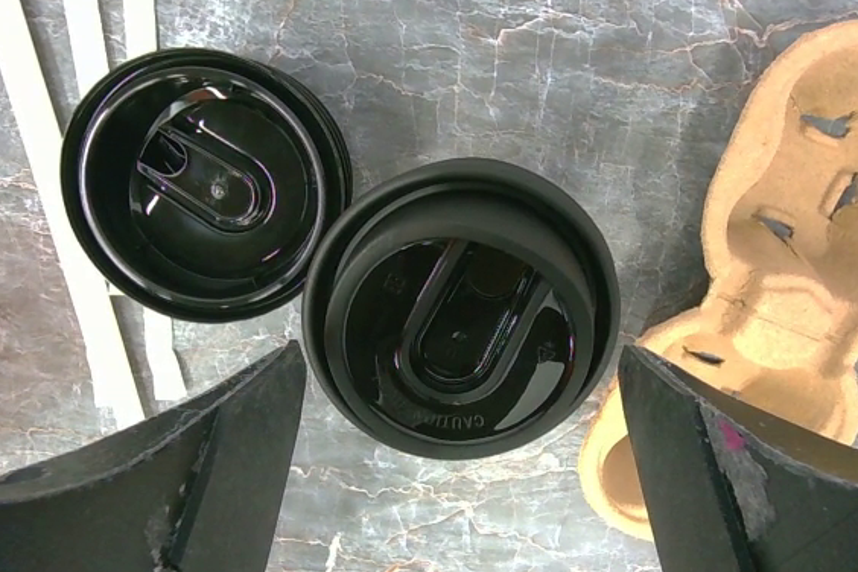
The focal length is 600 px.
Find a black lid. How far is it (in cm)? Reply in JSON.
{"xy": [206, 165], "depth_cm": 20.7}
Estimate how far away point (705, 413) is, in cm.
9.9
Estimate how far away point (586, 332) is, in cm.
15.0
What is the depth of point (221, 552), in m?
0.10
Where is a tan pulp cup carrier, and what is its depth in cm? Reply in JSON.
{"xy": [831, 218], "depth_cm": 25.6}
